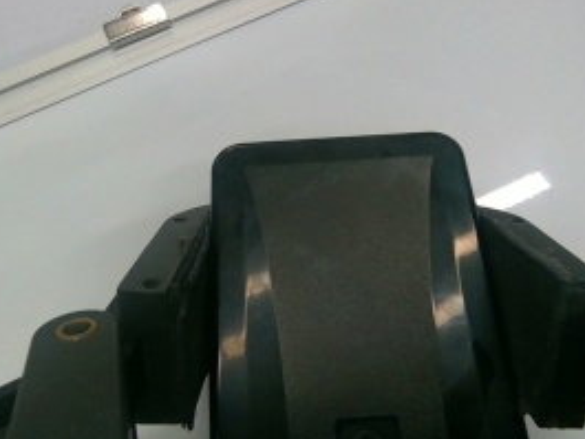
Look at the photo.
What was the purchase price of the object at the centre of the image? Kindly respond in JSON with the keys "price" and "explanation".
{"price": null, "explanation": "The price cannot be determined from the photograph."}
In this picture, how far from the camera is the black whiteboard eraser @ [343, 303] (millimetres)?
~76 millimeters.
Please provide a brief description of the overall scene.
A dark object with rounded corners and a textured grey central panel is positioned between the black fingers of a gripper. Behind it is a glossy white surface that reflects a bright streak of light. A pale rail with a small metal clip is visible at the upper left.
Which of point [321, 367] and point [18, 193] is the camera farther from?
Point [18, 193].
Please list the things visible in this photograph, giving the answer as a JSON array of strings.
["dark rounded rectangular object with a textured grey central panel", "black gripper fingers", "glossy white surface", "pale rail or frame edge", "small metal clip"]
